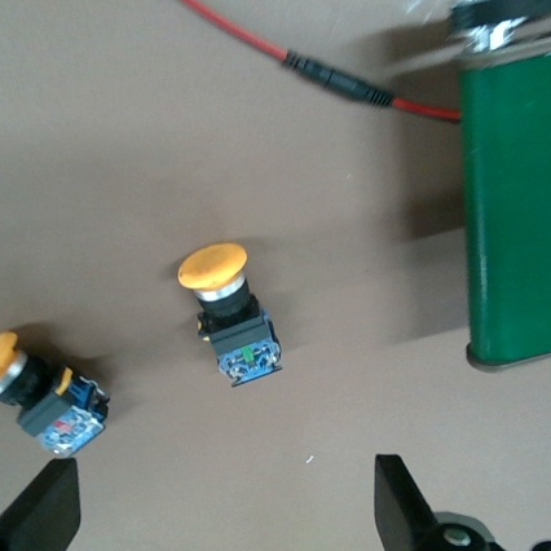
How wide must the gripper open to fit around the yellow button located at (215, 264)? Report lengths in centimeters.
roughly 3.8 centimeters
